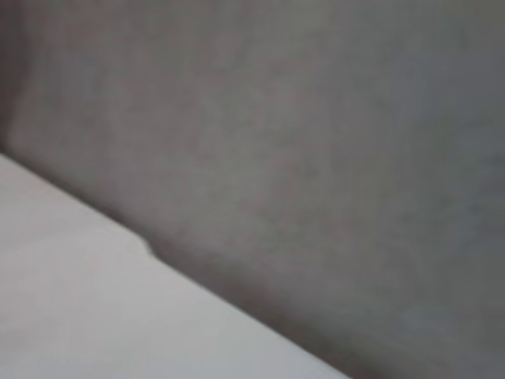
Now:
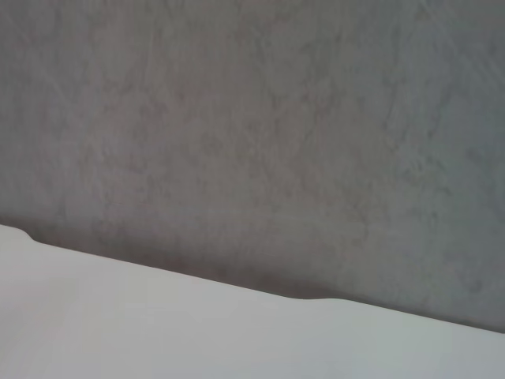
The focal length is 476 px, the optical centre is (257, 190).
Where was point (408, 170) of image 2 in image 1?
out of view
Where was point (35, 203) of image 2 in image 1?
[160, 216]
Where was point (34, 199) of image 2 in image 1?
[160, 212]
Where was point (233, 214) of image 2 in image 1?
[356, 295]
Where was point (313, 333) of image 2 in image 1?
out of view
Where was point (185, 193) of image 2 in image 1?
[312, 258]
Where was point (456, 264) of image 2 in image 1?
out of view
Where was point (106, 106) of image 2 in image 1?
[258, 151]
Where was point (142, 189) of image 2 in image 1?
[269, 240]
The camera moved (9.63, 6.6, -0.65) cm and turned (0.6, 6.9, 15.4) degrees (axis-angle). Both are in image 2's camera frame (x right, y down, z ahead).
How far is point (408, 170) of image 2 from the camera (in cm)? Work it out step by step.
In image 1: out of view, so can't triangulate
Estimated depth ≈ 45.0 cm
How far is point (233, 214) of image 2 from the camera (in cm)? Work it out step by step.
In image 1: (356, 295)
Lens distortion: small
Without the rotation = (356, 295) rotated by (-0.6, -6.9, -15.4) degrees = (323, 276)
Disparity in x = 323 − 233 = 90 px
Pixels from centre = 323 − 257 = 66 px
Depth = (focal length × move right − pixels from centre × move ahead) / disparity = (476 × 9.63 − 66 × (-0.65)) / 90 = (4583.88 − (-42.9)) / 90 = 4626.78 / 90 = 51.4 cm
